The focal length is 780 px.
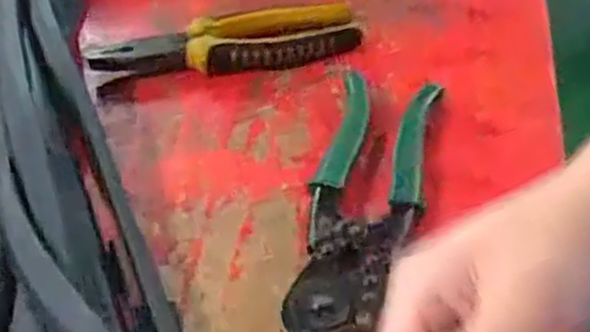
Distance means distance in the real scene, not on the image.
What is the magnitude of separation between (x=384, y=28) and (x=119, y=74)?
205 millimetres

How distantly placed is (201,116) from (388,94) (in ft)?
0.433

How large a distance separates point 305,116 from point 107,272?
183 millimetres

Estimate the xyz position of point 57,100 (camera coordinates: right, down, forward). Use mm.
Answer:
(-160, -44, 521)

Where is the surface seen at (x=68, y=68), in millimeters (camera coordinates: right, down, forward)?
(-163, -70, 553)

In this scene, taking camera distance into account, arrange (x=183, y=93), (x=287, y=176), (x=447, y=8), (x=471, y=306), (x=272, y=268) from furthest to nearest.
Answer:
1. (x=447, y=8)
2. (x=183, y=93)
3. (x=287, y=176)
4. (x=272, y=268)
5. (x=471, y=306)

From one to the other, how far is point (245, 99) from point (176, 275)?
15.7cm

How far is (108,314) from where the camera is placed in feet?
1.278

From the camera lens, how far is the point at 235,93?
555 millimetres

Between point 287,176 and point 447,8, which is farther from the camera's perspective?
point 447,8

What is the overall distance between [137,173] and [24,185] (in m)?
0.075

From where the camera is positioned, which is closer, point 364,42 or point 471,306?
point 471,306

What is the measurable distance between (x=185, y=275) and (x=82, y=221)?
0.224 feet

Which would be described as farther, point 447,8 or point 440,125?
point 447,8

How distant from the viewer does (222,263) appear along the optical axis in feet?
1.479

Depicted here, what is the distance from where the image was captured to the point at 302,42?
1.864ft

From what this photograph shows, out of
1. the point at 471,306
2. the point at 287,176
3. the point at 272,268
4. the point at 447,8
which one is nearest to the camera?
the point at 471,306

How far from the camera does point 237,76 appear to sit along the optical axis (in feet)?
1.847

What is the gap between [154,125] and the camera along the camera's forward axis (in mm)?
538

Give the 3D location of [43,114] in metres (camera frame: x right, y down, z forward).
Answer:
(-0.166, -0.034, 0.507)

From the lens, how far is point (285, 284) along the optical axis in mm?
437

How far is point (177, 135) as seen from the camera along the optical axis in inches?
20.89

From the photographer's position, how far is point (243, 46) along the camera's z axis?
1.828 feet
